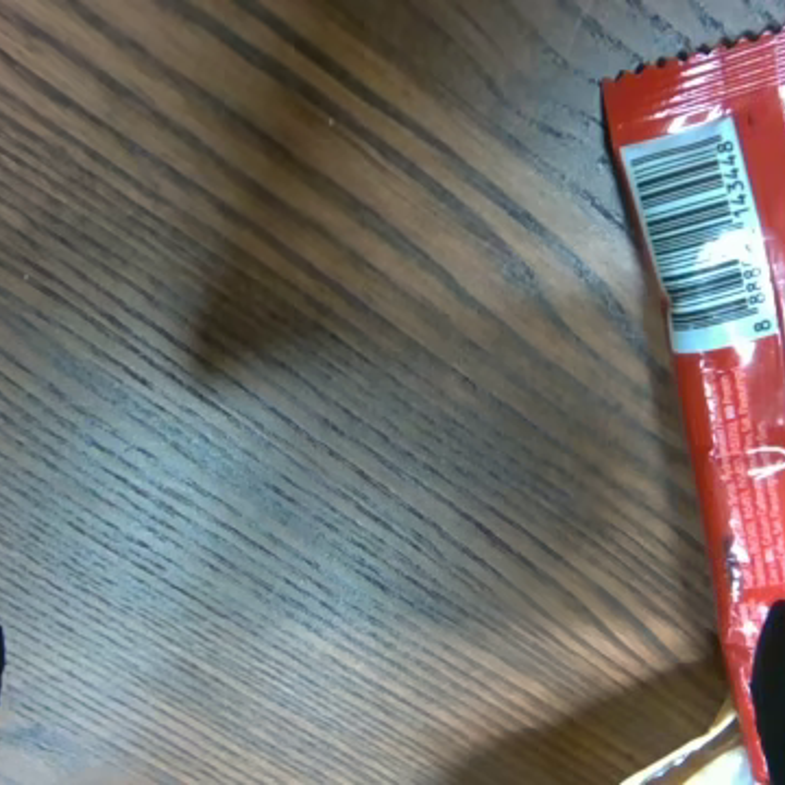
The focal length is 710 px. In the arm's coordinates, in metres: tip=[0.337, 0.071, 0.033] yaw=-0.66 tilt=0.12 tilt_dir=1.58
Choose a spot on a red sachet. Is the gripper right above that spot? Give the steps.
Red sachet: at (768, 393)
Going straight down, the gripper lands at: (378, 495)
Error right in the image ≈ 0.062 m
Error up in the image ≈ 0.026 m
Image right, in the arm's axes = (cos(yaw), sin(yaw)) = (cos(-0.66), sin(-0.66)) = (0.790, -0.613)
Image up, in the arm's axes = (-sin(yaw), cos(yaw)) = (0.613, 0.790)
Move = error right * image right + error up * image up = 0.062 * (0.790, -0.613) + 0.026 * (0.613, 0.790) = (0.065, -0.017) m
Target = tip + move = (0.337, 0.071) + (0.065, -0.017) = (0.402, 0.054) m
Distance to move = sqrt(0.065^2 + (-0.017)^2) = 0.067 m
Lined up (within 0.02 m)? 0.067 >= 0.02, so no
